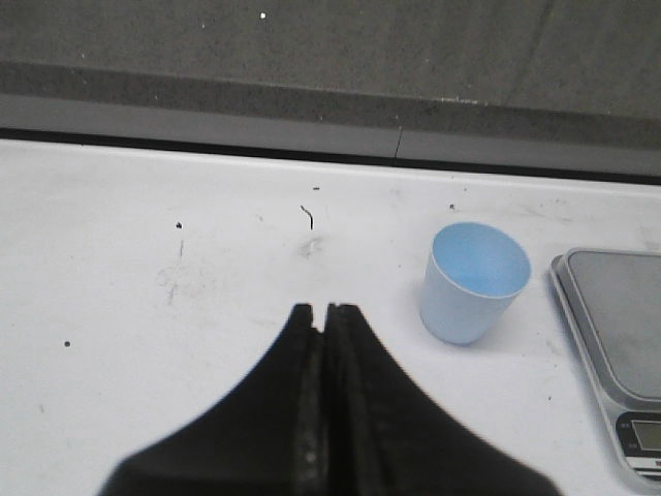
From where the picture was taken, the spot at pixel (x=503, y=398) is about 15.6 inches away.
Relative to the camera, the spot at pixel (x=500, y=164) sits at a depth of 23.3 inches.
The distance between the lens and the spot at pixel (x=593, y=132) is 21.5 inches.
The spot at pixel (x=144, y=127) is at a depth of 21.7 inches.
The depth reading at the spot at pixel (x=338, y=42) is 21.2 inches.
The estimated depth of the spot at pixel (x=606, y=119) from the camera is 20.9 inches.
